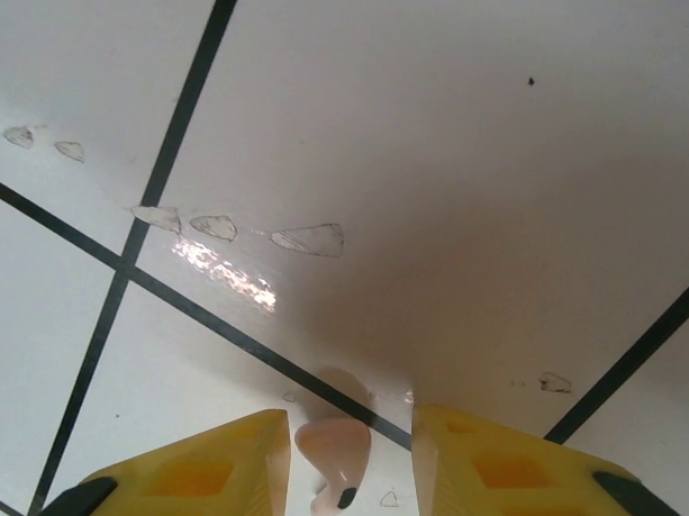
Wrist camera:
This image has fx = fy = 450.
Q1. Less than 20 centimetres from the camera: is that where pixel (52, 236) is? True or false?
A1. true

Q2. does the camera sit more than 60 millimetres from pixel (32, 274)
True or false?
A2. true

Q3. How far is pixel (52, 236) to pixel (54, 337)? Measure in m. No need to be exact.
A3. 0.03 metres

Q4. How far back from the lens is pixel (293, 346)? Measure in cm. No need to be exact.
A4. 10 centimetres

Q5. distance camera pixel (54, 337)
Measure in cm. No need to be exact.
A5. 11 centimetres

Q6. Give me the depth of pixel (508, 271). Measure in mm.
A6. 84 millimetres

